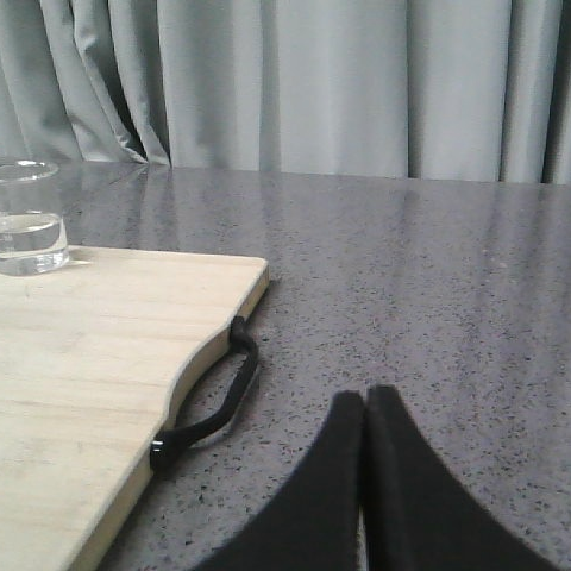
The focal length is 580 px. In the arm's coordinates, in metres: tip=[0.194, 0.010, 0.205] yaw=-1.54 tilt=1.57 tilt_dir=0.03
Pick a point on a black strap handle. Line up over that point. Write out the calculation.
Black strap handle: pixel (169, 445)
Spot straight below the gripper: below the picture
Offset right in the picture: about -0.078 m
Offset up in the picture: about 0.093 m
Picture right, in the arm's axes = (cos(yaw), sin(yaw)) = (cos(-1.54), sin(-1.54)) = (0.031, -1.000)
Picture up, in the arm's axes = (-sin(yaw), cos(yaw)) = (1.000, 0.031)
Move = offset right * picture right + offset up * picture up = -0.078 * (0.031, -1.000) + 0.093 * (1.000, 0.031) = (0.091, 0.081) m
New position = tip + move = (0.194, 0.010) + (0.091, 0.081) = (0.285, 0.091) m
Distance to move = sqrt(0.091^2 + 0.081^2) = 0.122 m
Lined up before moving (within 0.02 m)? 0.122 >= 0.02, so no
